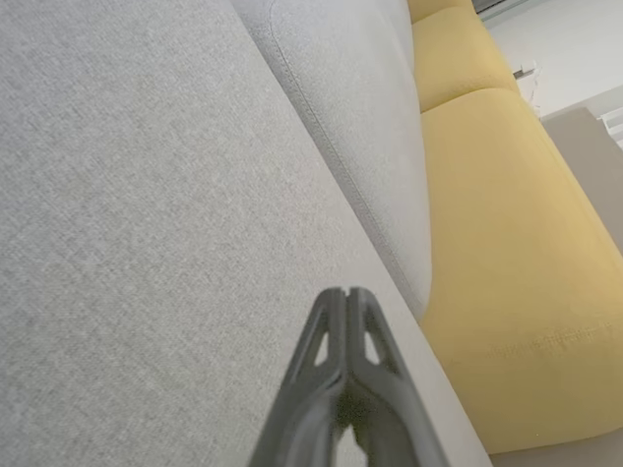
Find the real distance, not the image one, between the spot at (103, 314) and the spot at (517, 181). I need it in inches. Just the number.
41.9
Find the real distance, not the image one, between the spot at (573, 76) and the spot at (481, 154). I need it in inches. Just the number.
43.3
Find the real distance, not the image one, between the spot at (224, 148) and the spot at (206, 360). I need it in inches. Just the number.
5.0
